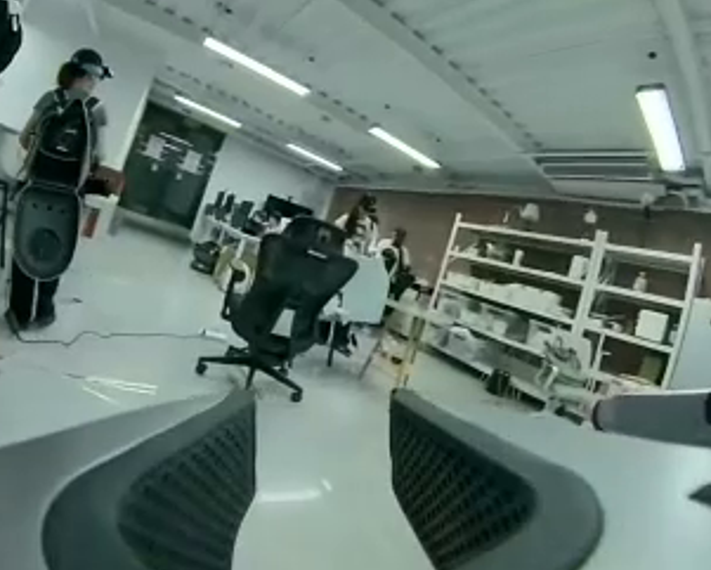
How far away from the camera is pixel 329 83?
3.82 metres

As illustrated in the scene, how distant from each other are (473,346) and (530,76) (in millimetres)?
2899

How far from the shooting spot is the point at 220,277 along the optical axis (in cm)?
433.4

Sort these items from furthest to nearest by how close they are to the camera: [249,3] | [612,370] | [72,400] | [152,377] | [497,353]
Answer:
[497,353] > [612,370] > [249,3] > [152,377] > [72,400]

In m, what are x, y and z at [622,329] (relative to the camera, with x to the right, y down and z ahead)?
(2.688, 0.540, 3.268)

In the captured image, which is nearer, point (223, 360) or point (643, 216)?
point (223, 360)

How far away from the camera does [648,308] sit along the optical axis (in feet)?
10.32

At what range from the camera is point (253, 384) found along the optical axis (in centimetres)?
217.0

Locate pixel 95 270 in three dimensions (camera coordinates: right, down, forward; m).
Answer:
(-2.385, -0.051, 2.845)

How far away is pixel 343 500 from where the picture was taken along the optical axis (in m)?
1.43

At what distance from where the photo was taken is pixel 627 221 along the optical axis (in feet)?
11.36

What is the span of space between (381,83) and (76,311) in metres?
3.54

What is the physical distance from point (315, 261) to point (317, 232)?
0.14 metres

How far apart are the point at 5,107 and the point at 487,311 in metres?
6.44

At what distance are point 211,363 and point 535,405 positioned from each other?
2.98 metres

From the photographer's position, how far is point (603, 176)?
3.37 m

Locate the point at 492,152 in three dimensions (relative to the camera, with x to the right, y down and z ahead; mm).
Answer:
(1783, -1639, 4246)

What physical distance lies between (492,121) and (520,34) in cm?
117.7

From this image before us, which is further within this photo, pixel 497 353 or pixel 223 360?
pixel 497 353

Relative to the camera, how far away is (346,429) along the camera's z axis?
2038 millimetres

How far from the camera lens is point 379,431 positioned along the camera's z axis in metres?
2.15

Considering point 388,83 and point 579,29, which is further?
point 388,83

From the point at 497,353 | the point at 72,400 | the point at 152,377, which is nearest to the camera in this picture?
the point at 72,400
